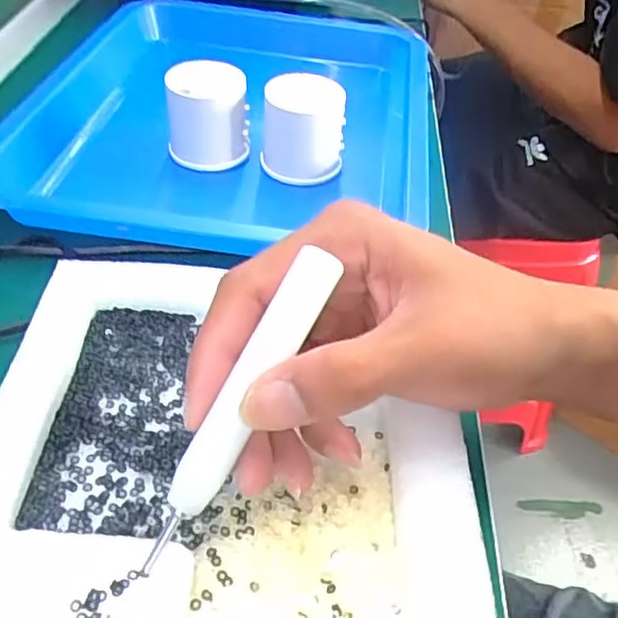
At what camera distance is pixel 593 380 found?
0.250m

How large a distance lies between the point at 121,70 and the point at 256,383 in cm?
40.0

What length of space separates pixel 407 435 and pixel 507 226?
2.183 ft

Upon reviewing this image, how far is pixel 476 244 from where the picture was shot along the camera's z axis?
879mm

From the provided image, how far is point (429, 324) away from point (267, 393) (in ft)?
0.179

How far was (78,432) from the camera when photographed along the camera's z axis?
258 millimetres

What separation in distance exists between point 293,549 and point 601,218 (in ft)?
2.560

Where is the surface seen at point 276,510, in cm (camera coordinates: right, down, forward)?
(-1.2, 7.5, 23.7)

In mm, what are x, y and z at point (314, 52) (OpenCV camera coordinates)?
(5, -231, 573)

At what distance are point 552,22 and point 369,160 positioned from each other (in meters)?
0.868

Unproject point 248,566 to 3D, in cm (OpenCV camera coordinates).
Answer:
(-2.1, 9.0, 22.2)

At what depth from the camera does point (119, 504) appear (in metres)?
0.239

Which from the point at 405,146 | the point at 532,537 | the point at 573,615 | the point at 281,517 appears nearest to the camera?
the point at 281,517

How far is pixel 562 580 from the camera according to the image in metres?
1.016

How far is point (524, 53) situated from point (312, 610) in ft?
2.321

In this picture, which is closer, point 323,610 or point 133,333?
point 323,610

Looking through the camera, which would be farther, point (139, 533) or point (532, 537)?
point (532, 537)

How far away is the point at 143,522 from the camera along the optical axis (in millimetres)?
233

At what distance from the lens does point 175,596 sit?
207mm

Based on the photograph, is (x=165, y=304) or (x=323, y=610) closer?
(x=323, y=610)

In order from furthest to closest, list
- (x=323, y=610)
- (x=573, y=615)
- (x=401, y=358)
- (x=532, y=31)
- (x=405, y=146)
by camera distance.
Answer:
(x=532, y=31) → (x=405, y=146) → (x=573, y=615) → (x=323, y=610) → (x=401, y=358)

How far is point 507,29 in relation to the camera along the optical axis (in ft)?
2.410

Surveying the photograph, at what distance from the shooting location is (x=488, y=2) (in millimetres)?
738
